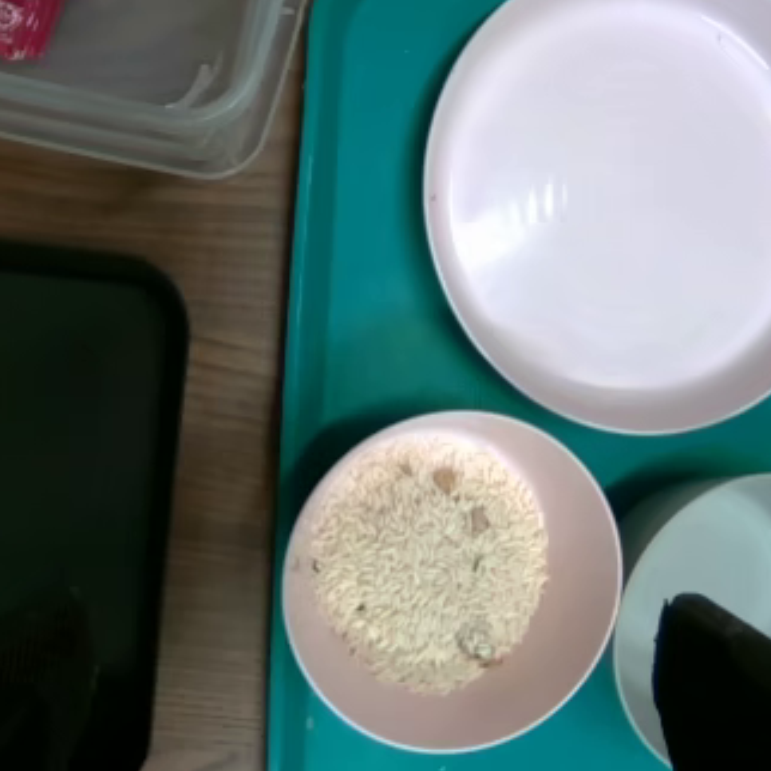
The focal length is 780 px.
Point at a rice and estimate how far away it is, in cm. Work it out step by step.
Pixel: (427, 525)
Endpoints: (352, 648), (509, 468)
Apparent size = √((509 - 352)² + (648 - 468)²) = 239 px
True size ≈ 9.2 cm
Depth = focal length × true size / apparent size = 780 × 9.2 / 239 = 30.0 cm
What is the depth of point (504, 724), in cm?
27.5
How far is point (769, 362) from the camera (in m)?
0.319
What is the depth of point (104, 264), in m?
0.281
